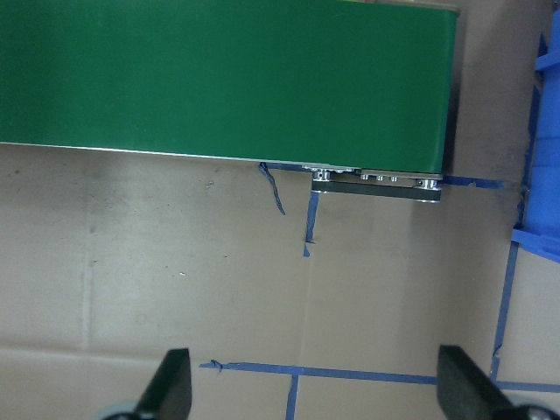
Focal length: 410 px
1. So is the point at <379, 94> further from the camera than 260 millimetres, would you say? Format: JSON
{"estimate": true}
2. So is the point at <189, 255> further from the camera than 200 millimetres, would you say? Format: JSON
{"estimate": true}
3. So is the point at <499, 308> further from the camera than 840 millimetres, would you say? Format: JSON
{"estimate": false}
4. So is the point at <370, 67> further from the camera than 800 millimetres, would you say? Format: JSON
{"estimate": false}
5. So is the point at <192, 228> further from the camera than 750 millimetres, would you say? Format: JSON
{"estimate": false}
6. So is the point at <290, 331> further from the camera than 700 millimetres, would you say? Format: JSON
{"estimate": false}
